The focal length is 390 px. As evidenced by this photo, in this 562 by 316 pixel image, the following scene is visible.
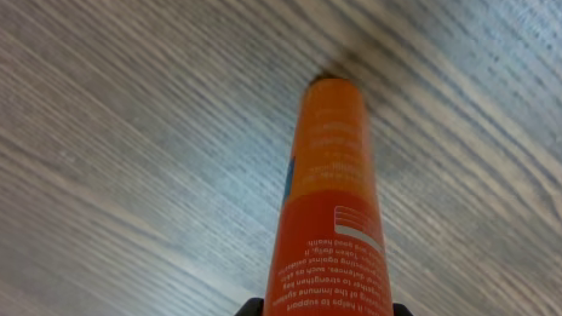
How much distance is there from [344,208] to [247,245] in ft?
0.402

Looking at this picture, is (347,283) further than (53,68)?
No

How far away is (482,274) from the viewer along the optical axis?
0.591 feet

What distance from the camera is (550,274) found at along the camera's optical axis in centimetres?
17.1

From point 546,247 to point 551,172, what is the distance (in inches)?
1.55

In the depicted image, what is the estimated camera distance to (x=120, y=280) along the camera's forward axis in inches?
9.65

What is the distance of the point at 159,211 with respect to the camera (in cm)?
21.3

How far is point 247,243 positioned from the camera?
20.8 cm

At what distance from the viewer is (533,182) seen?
0.154 meters

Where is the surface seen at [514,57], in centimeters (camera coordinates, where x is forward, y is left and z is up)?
(13.7, -8.5, 3.7)

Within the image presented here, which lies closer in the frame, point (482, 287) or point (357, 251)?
point (357, 251)

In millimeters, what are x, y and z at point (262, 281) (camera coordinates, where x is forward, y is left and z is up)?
(218, 10, -69)

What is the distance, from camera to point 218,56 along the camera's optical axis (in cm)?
16.7

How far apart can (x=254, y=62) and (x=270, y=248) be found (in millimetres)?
95

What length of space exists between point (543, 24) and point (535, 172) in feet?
0.193

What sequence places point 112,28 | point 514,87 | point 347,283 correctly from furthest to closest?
point 112,28
point 514,87
point 347,283

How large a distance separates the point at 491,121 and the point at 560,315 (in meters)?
0.115

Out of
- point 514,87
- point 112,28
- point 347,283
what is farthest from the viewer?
point 112,28

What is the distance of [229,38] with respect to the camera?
16.2 cm

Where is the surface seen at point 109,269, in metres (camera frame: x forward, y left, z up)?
(0.243, 0.102, -0.067)

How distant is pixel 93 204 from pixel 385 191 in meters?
0.155

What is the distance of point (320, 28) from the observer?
15.1 centimetres

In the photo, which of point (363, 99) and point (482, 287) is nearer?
point (363, 99)
